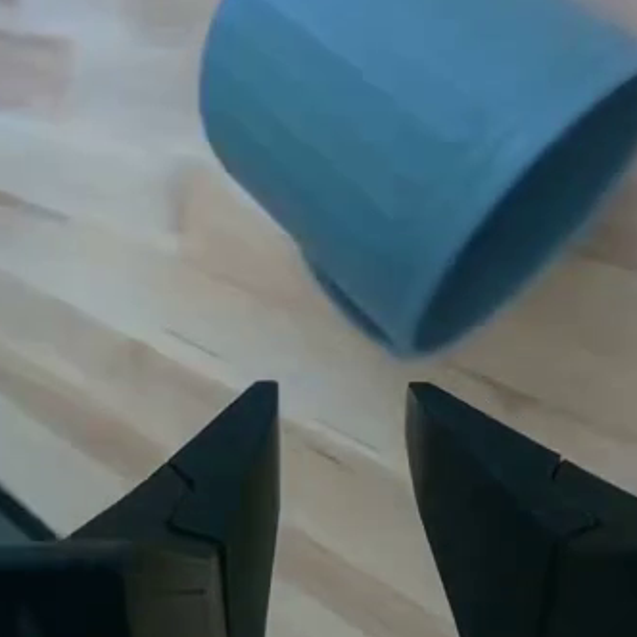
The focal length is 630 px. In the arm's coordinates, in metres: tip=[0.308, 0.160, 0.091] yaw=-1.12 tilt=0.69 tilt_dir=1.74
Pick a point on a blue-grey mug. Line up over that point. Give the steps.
Blue-grey mug: pixel (430, 104)
Going straight down, the gripper lands at: (537, 320)
Error right in the image ≈ 0.001 m
Error up in the image ≈ 0.053 m
Image right, in the arm's axes = (cos(yaw), sin(yaw)) = (cos(-1.12), sin(-1.12)) = (0.436, -0.900)
Image up, in the arm's axes = (-sin(yaw), cos(yaw)) = (0.900, 0.436)
Move = error right · image right + error up · image up = 0.001 · (0.436, -0.900) + 0.053 · (0.900, 0.436) = (0.048, 0.022) m
Goal = tip + move = (0.308, 0.160) + (0.048, 0.022) = (0.356, 0.182) m
Length of the move = √(0.048² + 0.022²) = 0.053 m
Already lined up (within 0.02 m)? 0.053 ≥ 0.02, so no
